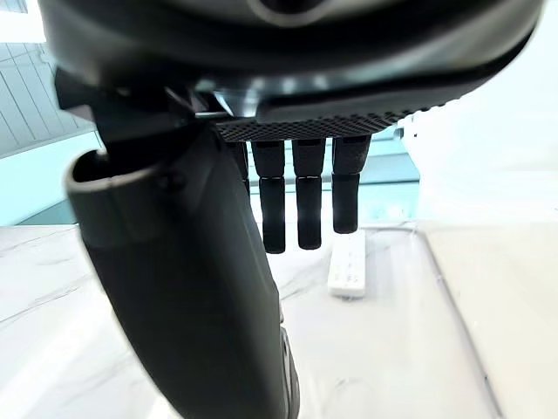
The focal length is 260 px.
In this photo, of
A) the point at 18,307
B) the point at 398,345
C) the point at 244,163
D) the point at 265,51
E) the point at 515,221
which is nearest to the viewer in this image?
the point at 265,51

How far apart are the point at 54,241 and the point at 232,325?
3.738ft

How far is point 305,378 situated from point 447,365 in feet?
0.69

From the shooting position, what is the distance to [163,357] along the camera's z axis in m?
0.06

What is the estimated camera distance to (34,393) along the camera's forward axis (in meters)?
0.44

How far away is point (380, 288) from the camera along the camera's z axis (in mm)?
523

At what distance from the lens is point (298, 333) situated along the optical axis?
462 mm

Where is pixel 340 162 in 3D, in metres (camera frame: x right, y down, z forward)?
(0.030, -0.028, 0.141)

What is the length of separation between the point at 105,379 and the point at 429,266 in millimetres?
648

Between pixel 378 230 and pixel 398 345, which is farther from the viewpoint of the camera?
pixel 378 230

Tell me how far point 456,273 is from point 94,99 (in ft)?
1.81

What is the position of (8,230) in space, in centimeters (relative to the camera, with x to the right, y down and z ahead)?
(-111.5, 6.4, 103.0)

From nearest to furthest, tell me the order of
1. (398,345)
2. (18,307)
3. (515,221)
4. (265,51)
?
(265,51), (515,221), (398,345), (18,307)

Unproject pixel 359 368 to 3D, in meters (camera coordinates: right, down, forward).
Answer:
(0.115, 0.235, 0.396)

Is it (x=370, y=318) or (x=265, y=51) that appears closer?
(x=265, y=51)

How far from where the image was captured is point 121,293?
5.0cm

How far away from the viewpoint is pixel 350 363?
15.92 inches

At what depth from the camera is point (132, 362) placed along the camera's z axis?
46.0cm

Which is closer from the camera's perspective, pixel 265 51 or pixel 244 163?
pixel 265 51

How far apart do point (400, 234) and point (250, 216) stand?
2.209ft

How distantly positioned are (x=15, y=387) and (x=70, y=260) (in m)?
0.40

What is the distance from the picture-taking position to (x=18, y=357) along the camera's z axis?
503 millimetres

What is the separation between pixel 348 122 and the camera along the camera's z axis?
0.07 m
